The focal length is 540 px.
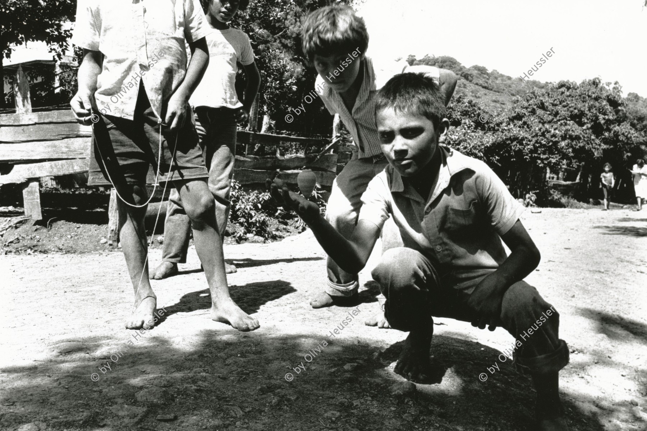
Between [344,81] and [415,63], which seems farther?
[415,63]

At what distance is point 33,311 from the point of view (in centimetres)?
337

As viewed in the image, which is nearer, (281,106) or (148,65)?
(148,65)

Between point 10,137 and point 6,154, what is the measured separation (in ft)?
0.82

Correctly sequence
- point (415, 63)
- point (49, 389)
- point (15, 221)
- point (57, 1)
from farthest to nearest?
point (415, 63), point (57, 1), point (15, 221), point (49, 389)

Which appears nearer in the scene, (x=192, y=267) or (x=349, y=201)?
(x=349, y=201)

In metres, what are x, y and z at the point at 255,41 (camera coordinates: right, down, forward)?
(-1.40, -3.57, 10.98)

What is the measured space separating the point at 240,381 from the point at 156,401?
0.36m

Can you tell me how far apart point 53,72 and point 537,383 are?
15.7 meters

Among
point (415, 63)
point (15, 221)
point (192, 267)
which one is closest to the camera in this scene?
point (192, 267)

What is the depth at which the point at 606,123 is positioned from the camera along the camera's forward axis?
27547 mm

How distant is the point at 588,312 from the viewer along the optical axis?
3.84 metres

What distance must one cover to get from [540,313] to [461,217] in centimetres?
49

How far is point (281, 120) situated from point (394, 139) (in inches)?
592

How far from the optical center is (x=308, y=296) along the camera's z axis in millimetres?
3787

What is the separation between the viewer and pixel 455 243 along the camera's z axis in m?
2.28

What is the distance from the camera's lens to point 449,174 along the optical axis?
7.35 ft

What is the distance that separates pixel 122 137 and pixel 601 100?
30.0m

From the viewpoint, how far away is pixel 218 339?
2682 mm

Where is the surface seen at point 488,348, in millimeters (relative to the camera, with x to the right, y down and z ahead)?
(881, 714, 2865)

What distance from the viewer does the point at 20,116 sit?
7.11 meters

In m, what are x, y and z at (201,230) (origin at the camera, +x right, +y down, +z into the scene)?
(-0.66, 0.08, 2.92)

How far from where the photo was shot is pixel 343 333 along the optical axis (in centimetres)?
292
